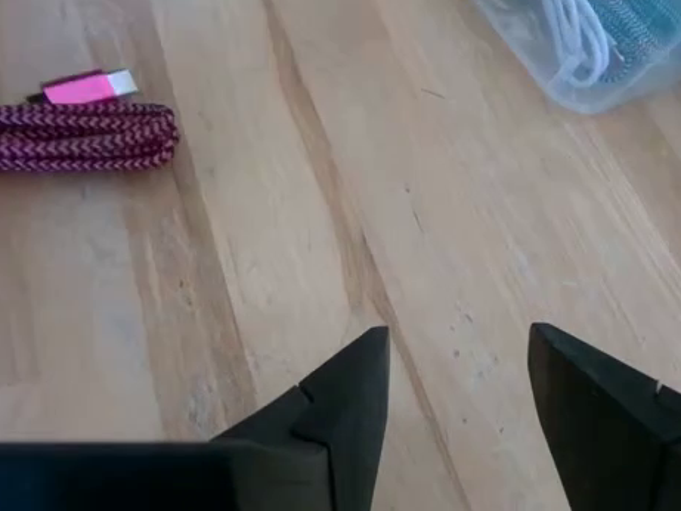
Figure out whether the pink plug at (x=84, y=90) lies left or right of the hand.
left
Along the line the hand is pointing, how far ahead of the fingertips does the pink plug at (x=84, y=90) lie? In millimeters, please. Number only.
59
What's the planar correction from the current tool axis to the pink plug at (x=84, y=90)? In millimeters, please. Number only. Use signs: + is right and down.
(-112, -53)
